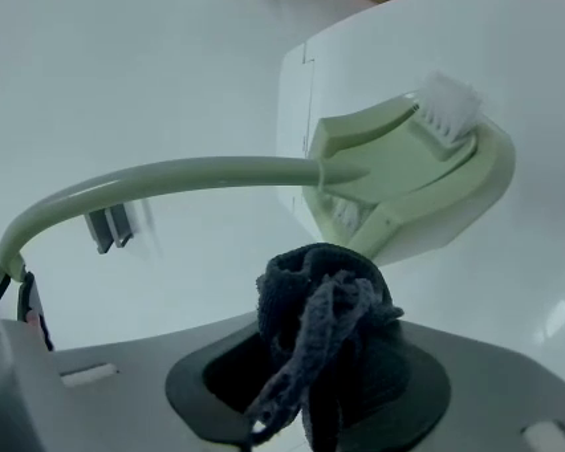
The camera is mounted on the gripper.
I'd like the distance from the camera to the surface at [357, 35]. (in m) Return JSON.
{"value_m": 0.184}

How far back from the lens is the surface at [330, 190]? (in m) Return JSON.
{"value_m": 0.103}

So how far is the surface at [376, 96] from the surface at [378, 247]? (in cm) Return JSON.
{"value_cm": 19.5}

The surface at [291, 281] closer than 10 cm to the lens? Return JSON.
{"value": true}

